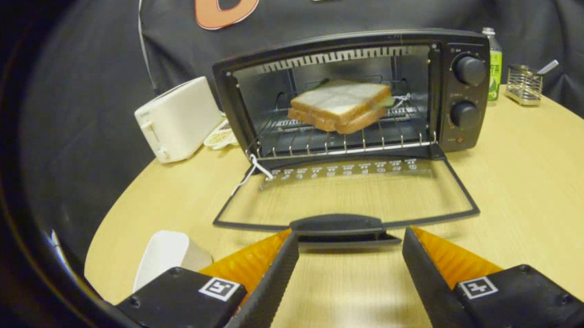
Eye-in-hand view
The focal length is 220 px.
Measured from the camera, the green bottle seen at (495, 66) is twenty-five centimetres away.
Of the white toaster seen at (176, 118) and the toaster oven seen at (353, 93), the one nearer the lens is the toaster oven.
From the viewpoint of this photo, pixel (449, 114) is twenty centimetres away.
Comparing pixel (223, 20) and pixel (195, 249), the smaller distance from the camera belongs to pixel (195, 249).
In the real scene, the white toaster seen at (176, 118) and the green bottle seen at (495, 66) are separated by sixty-eight centimetres, point to point.
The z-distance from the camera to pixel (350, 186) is twenty-seven centimetres.
